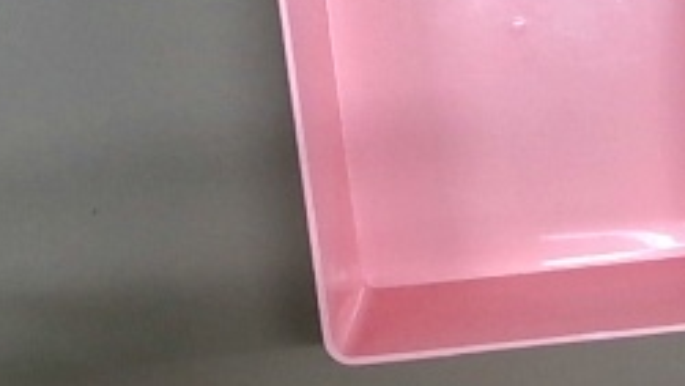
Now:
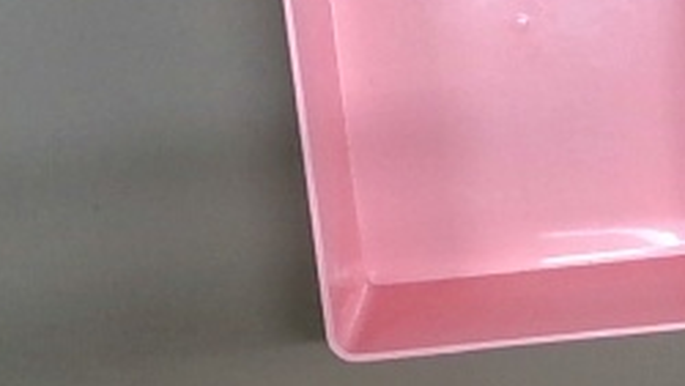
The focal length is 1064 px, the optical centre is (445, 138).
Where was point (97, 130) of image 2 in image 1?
[94, 134]
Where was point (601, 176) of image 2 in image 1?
[598, 178]
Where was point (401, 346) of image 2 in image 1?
[398, 349]
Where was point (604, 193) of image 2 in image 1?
[601, 195]
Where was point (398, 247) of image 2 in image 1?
[396, 250]
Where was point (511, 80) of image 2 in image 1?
[507, 83]
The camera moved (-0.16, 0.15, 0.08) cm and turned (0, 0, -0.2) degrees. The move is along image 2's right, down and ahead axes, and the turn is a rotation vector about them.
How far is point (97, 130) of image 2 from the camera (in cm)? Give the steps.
Same point in image 1: (94, 134)
Lens distortion: small
Corrected for the turn = (94, 134) rotated by (0, 0, 0.2) degrees = (94, 133)
Parallax in x = 94 − 97 = -3 px, too small to triangulate
Estimated depth ≈ 63.6 cm
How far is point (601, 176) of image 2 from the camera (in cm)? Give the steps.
Same point in image 1: (598, 178)
Lens distortion: small
Corrected for the turn = (598, 178) rotated by (0, 0, 0.2) degrees = (598, 179)
Parallax in x = 598 − 601 = -3 px, too small to triangulate
Estimated depth ≈ 63.3 cm
